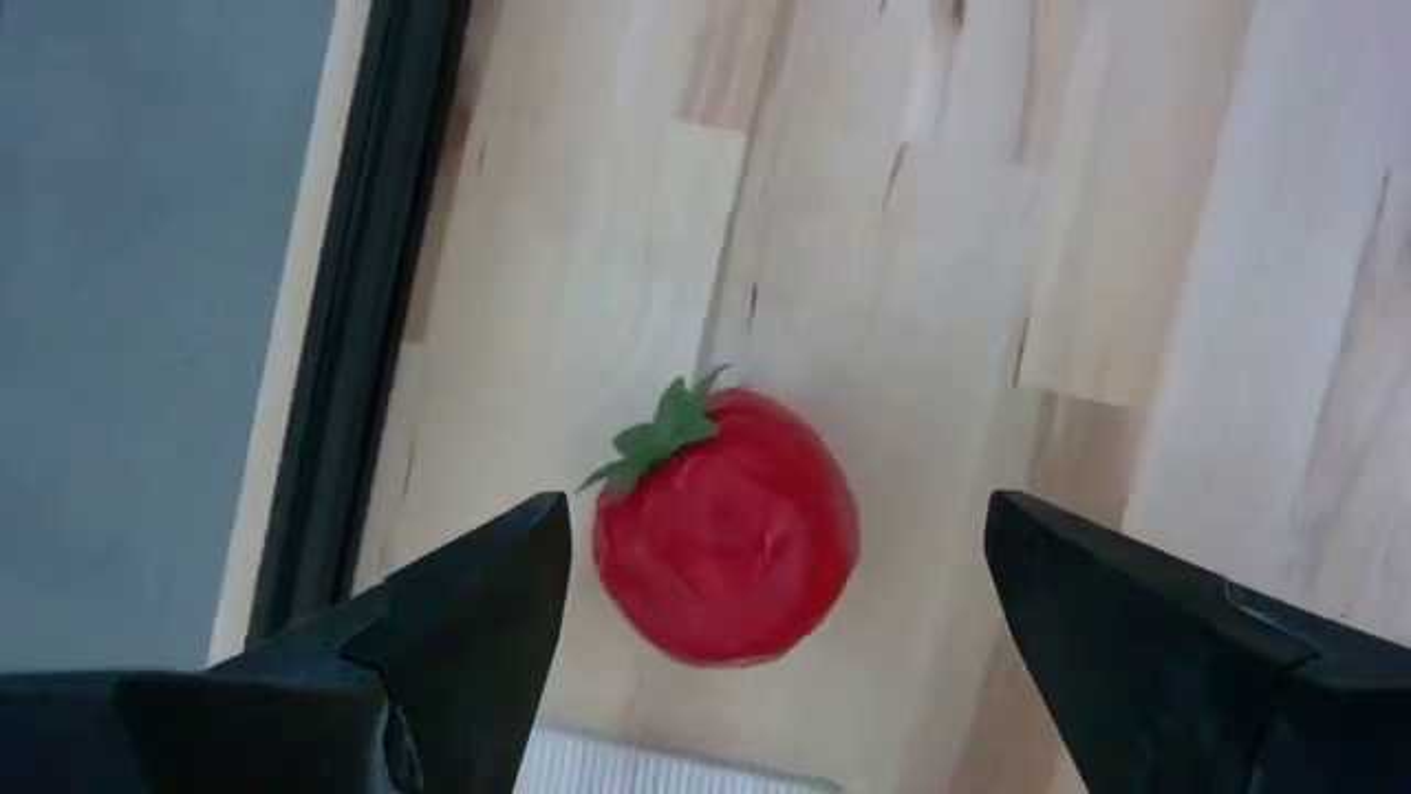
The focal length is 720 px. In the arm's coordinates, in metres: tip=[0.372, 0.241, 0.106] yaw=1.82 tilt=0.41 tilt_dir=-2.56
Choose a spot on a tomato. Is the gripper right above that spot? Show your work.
Tomato: at (728, 508)
Spot straight below the gripper: (791, 498)
Error right in the picture ≈ -0.013 m
Error up in the picture ≈ -0.002 m
Picture right, in the arm's axes = (cos(yaw), sin(yaw)) = (cos(1.82), sin(1.82)) = (-0.247, 0.969)
Picture up, in the arm's axes = (-sin(yaw), cos(yaw)) = (-0.969, -0.247)
Move = error right × picture right + error up × picture up = -0.013 × (-0.247, 0.969) + (-0.002) × (-0.969, -0.247) = (0.005, -0.012) m
New position = tip + move = (0.372, 0.241) + (0.005, -0.012) = (0.377, 0.229) m
Length of the move = √(0.005² + (-0.012)²) = 0.013 m
Lined up (within 0.02 m)? 0.013 < 0.02, so yes
